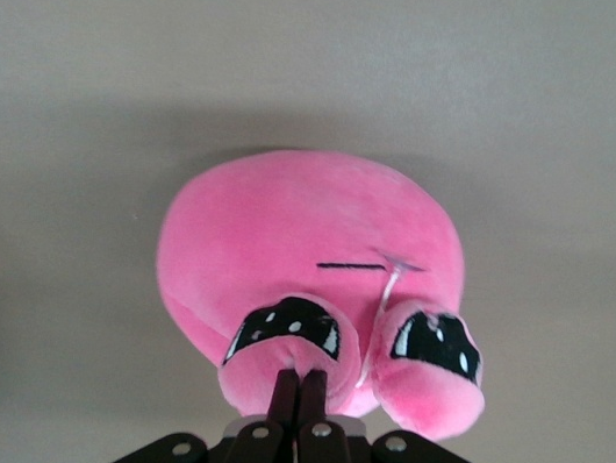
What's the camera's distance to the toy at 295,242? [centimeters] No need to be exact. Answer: about 24 cm
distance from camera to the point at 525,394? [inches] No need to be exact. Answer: about 15 in
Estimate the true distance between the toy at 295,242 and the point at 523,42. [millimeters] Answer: about 219 mm
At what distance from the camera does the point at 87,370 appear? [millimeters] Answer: about 402 mm
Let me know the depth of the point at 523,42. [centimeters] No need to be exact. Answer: about 31 cm
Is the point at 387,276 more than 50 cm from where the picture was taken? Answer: no
